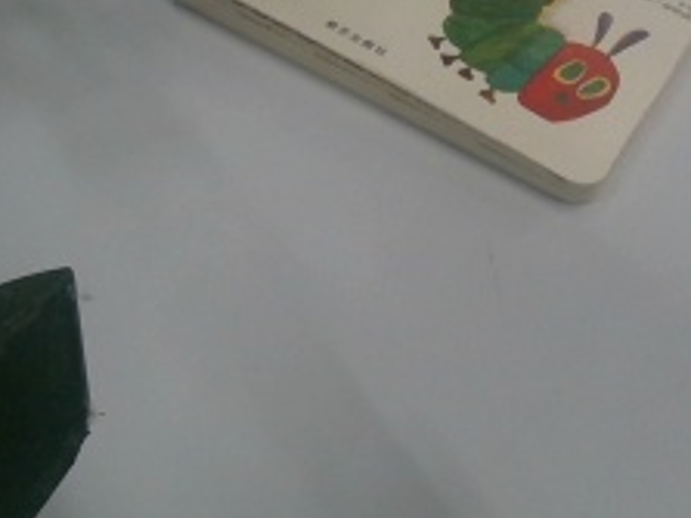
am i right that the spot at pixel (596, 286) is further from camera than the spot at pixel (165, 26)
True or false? false
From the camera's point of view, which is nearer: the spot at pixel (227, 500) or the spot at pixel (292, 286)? the spot at pixel (227, 500)
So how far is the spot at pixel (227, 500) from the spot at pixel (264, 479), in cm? 1 cm
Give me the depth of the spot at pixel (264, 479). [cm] 17 cm
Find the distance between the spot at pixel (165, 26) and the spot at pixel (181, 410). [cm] 16 cm
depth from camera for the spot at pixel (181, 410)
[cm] 18 cm
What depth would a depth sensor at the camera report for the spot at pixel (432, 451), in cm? 17 cm
